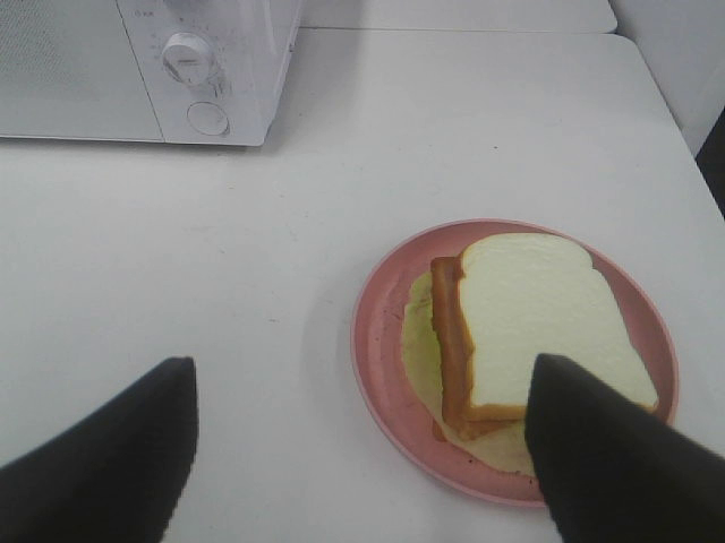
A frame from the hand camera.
<question>Report the depth value at the point at 20,96.</question>
<answer>494 millimetres</answer>
<question>What distance is the point at 502,471 from the camera at?</question>
<answer>326 millimetres</answer>
<question>Please tell me the depth of the point at 310,80 as seen from the camera.</question>
<answer>616 millimetres</answer>
<question>nearer the camera? the point at 555,226 or the point at 127,497</question>
<answer>The point at 127,497</answer>
<question>Please compute the straight-line distance between the point at 665,106 and the point at 127,497.</question>
<answer>627 millimetres</answer>
<question>Guess how far the point at 340,167 is from the lens.</question>
<answer>521 millimetres</answer>
<question>Give me the range from the camera to the point at 665,106.</question>
<answer>579 millimetres</answer>
<question>Determine the distance from the point at 20,96 to the point at 310,80.</question>
<answer>274 millimetres</answer>
